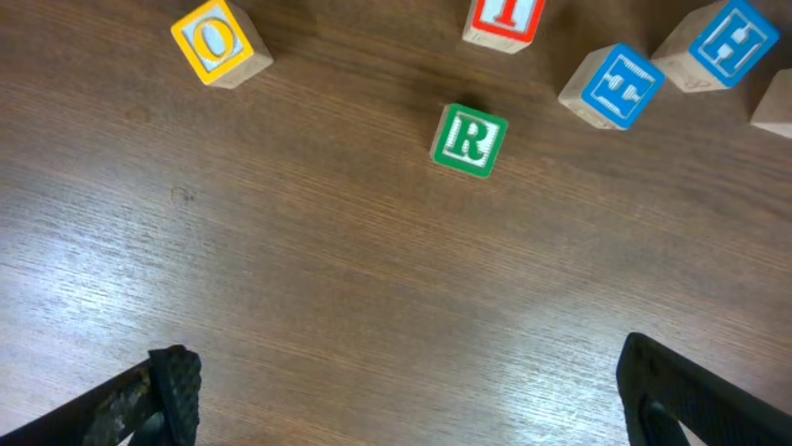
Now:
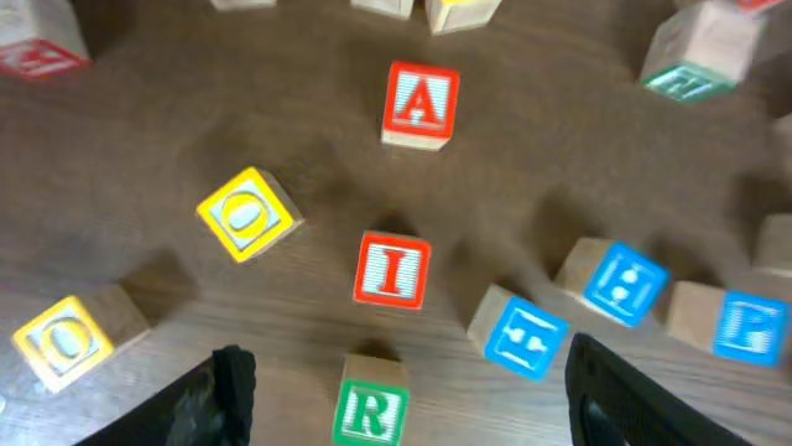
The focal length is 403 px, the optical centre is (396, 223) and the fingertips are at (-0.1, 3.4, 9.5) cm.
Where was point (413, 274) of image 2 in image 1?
[529, 9]
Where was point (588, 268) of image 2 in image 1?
[698, 28]
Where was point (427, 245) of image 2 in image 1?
out of view
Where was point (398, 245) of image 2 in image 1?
out of view
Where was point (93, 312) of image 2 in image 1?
[236, 18]
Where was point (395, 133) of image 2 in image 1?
out of view
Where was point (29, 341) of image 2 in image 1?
[183, 35]
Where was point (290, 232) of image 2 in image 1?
out of view
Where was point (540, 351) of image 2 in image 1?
[633, 100]
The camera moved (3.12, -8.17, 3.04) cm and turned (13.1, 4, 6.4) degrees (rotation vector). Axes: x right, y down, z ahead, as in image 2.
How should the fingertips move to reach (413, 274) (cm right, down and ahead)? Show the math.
Match in image 1: (529, 9)
Lens distortion: small
With the camera's turn undone = (529, 9) rotated by (-13.1, -4, -6.4) degrees = (471, 108)
Parallax in y = 108 - 274 = -166 px
Pixels from centre = 108 - 223 = -115 px
Depth = (focal length * move down - pixels from centre * move ahead) / parallax = (403 * (-8.17) - (-115) * 3.04) / (-166) = (-3292.51 - (-349.6)) / (-166) = -2942.91 / (-166) = 17.7 cm
Right of the camera = (x - centre x) * depth / focal length = (413 - 396) * 17.7 / 403 = 0.7 cm
Down from the camera = (y - centre y) * depth / focal length = (274 - 223) * 17.7 / 403 = 2.2 cm
From the fingertips = (right, down, depth) - fingertips = (0.7, 2.2, 17.7) - (-0.1, 3.4, 9.5) = (0.8, -1.2, 8.2) cm
Between the fingers? no
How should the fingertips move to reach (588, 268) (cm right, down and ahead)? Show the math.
Match in image 1: (698, 28)
Lens distortion: small
With the camera's turn undone = (698, 28) rotated by (-13.1, -4, -6.4) degrees = (618, 112)
Parallax in y = 112 - 268 = -156 px
Pixels from centre = 112 - 223 = -111 px
Depth = (focal length * move down - pixels from centre * move ahead) / parallax = (403 * (-8.17) - (-111) * 3.04) / (-156) = (-3292.51 - (-337.44)) / (-156) = -2955.07 / (-156) = 18.9 cm
Right of the camera = (x - centre x) * depth / focal length = (588 - 396) * 18.9 / 403 = 9.0 cm
Down from the camera = (y - centre y) * depth / focal length = (268 - 223) * 18.9 / 403 = 2.1 cm
From the fingertips = (right, down, depth) - fingertips = (9.0, 2.1, 18.9) - (-0.1, 3.4, 9.5) = (9.1, -1.3, 9.4) cm
Between the fingers? no
